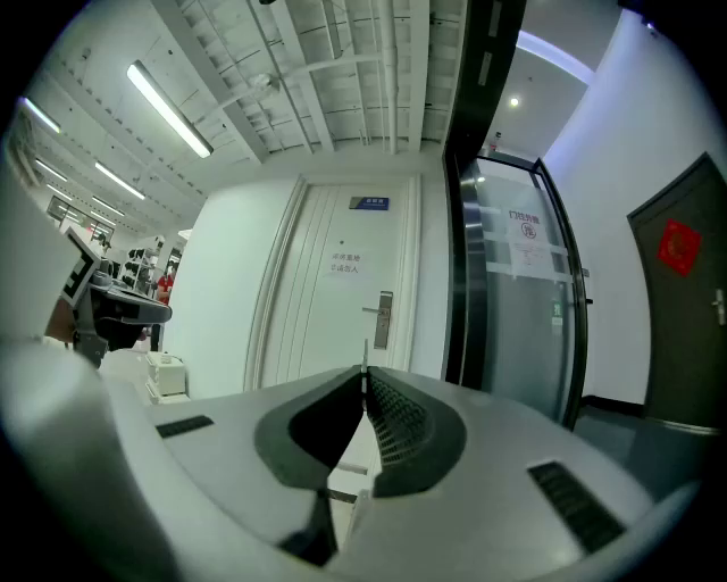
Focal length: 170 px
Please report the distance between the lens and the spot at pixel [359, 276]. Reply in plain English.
Seen from the camera, the spot at pixel [359, 276] lies at a depth of 110.9 centimetres.

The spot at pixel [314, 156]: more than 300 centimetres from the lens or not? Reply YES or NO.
NO.

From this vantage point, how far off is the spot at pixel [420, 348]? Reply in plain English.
In camera coordinates, the spot at pixel [420, 348] has a depth of 92.1 centimetres.

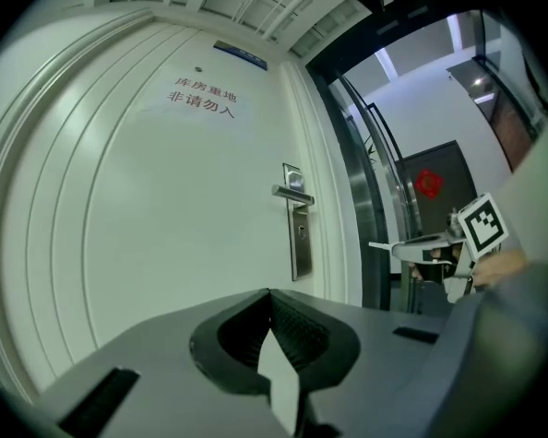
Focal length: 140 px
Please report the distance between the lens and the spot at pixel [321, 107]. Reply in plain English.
Seen from the camera, the spot at pixel [321, 107] lies at a depth of 71.5 centimetres.

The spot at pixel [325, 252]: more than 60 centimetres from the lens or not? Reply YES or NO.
NO.

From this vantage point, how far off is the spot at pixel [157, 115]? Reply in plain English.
In camera coordinates, the spot at pixel [157, 115] has a depth of 21.5 centimetres.

